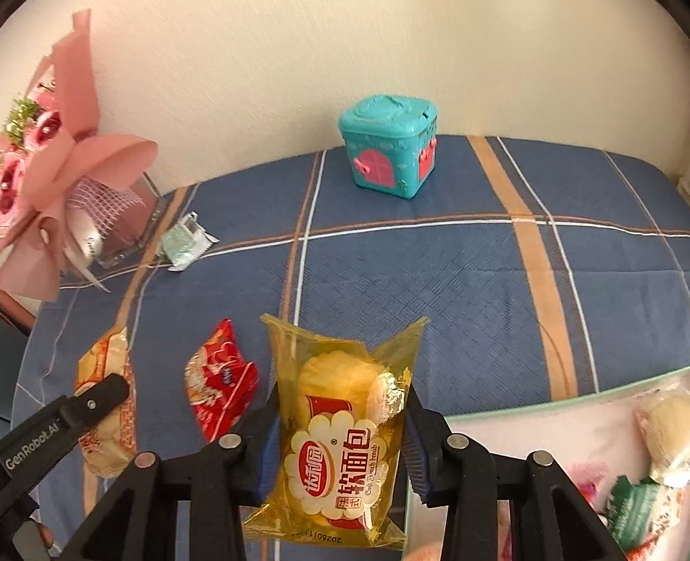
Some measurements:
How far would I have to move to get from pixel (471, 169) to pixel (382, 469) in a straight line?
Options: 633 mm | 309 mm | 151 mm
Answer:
309 mm
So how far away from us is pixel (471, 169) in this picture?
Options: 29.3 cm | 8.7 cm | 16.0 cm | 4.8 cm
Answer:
29.3 cm
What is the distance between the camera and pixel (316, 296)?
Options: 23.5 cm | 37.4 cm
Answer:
23.5 cm
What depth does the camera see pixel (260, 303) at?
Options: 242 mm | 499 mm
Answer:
242 mm
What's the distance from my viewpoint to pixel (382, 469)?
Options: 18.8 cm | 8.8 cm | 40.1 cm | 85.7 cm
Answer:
8.8 cm
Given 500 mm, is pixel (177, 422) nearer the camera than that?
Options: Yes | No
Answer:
Yes
